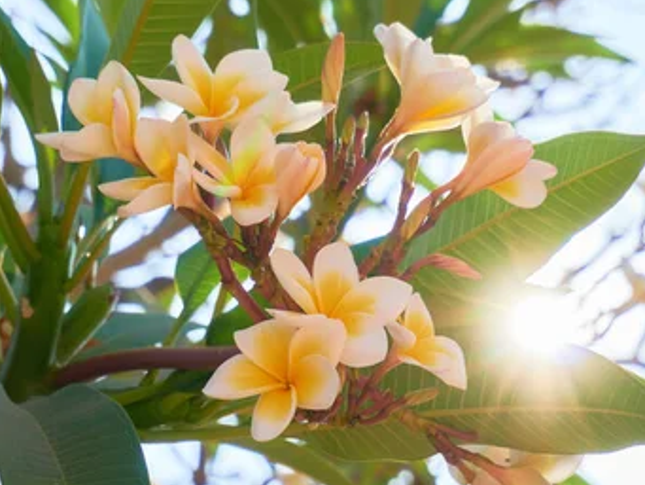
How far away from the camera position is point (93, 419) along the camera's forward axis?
24.6 inches

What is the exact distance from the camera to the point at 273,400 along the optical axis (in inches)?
21.8

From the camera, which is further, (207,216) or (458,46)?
(458,46)

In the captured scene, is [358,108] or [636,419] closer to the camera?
[636,419]

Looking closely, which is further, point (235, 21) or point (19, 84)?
point (235, 21)

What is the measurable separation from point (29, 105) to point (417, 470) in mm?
843

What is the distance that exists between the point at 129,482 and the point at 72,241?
0.35 m

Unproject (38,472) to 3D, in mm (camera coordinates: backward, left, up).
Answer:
(-572, 145, -117)

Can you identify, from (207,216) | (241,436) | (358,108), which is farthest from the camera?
(358,108)

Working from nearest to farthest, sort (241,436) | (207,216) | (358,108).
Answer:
1. (207,216)
2. (241,436)
3. (358,108)

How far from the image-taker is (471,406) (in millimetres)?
688

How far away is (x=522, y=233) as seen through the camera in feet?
2.71

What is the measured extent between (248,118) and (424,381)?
21 centimetres

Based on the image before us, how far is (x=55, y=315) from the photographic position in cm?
82

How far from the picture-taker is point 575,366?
645mm

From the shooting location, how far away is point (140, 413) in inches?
31.4

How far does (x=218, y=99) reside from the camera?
0.64m

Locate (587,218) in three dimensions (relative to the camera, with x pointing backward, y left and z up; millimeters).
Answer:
(-819, -194, 17)

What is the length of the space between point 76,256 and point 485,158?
40cm

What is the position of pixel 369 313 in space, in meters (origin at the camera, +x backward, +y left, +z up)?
(-0.55, -0.02, -0.03)

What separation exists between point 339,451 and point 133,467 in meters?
0.22

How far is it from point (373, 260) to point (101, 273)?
1037 mm

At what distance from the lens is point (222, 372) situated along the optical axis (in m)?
0.55
